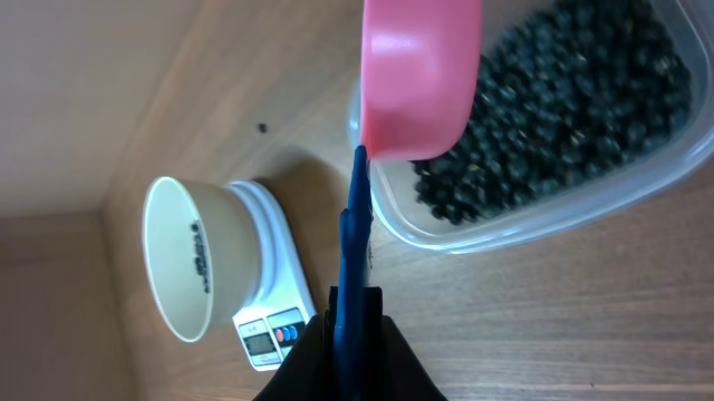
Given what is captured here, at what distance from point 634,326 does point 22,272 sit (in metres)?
1.154

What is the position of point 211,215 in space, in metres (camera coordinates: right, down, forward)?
(-0.126, 0.014, 0.322)

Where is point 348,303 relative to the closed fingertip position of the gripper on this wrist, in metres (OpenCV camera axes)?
(-0.001, -0.011, -0.012)

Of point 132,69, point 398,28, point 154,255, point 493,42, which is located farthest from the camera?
point 132,69

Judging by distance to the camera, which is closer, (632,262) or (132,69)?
(632,262)

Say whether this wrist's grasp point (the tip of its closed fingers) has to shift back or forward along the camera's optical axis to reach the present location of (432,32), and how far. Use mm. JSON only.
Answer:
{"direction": "forward", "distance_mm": 26}

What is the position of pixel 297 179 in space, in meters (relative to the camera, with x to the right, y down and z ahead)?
(-0.058, -0.021, 0.379)

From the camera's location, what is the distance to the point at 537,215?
0.514 ft

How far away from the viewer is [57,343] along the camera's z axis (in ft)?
2.802

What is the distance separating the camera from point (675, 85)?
0.147 metres

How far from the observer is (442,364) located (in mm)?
279

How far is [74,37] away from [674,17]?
61.1cm

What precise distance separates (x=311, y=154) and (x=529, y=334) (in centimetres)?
24.0

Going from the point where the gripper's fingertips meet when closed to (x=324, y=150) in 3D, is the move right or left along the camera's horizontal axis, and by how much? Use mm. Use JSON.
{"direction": "left", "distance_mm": 28}

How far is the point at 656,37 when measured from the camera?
15.2 cm

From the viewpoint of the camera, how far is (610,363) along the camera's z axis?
0.203 meters

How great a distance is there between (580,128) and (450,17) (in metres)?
0.097

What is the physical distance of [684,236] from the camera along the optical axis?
17.6cm

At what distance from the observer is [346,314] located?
3.19 inches

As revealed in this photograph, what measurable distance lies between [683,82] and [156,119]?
2.260 ft

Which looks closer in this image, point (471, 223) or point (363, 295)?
point (363, 295)

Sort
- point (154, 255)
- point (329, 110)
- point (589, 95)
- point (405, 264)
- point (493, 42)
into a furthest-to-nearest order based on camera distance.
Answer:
point (154, 255)
point (329, 110)
point (405, 264)
point (493, 42)
point (589, 95)

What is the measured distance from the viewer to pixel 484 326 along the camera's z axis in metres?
0.252

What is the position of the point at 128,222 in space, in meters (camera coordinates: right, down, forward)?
(-0.501, 0.050, 0.802)

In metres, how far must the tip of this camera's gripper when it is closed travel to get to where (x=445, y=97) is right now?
0.085

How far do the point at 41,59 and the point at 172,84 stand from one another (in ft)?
0.526

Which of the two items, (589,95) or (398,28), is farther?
(589,95)
